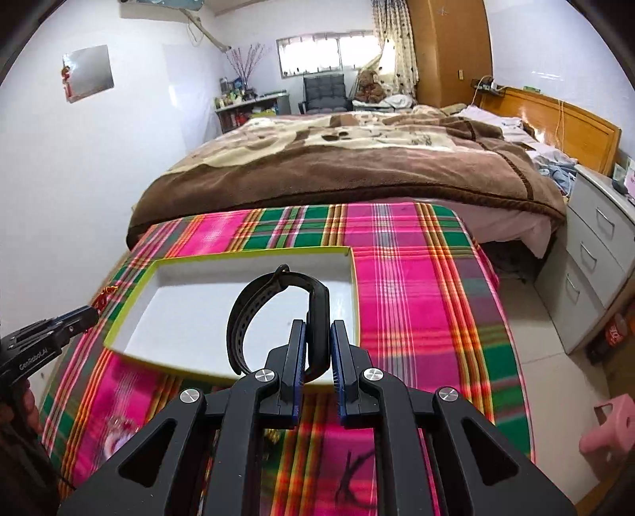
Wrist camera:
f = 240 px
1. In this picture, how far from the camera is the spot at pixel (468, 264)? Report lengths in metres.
approximately 0.264 metres
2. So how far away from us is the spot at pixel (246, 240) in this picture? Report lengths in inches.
approximately 14.2 inches
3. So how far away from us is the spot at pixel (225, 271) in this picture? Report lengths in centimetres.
approximately 29.8 centimetres
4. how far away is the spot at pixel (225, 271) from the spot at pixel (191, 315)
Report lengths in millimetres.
approximately 72 millimetres
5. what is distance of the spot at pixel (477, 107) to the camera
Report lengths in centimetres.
approximately 134.9 centimetres
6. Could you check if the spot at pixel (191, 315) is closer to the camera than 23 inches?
yes
